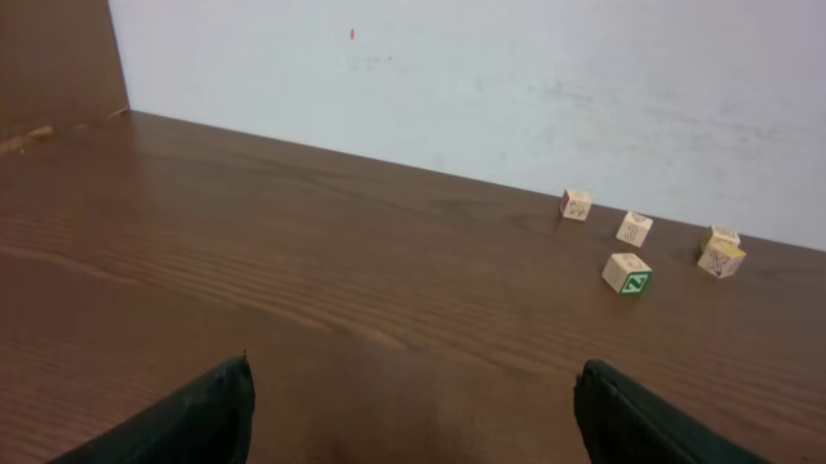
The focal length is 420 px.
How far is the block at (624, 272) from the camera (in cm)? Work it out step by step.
Physical span ≈ 4.4 cm
Opposite edges: (609, 260), (644, 288)
Apparent span = √((644 - 609)² + (288 - 260)²) = 45 px
Depth = focal length × physical span / apparent span = 420 × 4.4 / 45 = 41.1 cm
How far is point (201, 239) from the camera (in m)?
0.407
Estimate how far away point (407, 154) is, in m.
0.617
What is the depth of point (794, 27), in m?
0.461
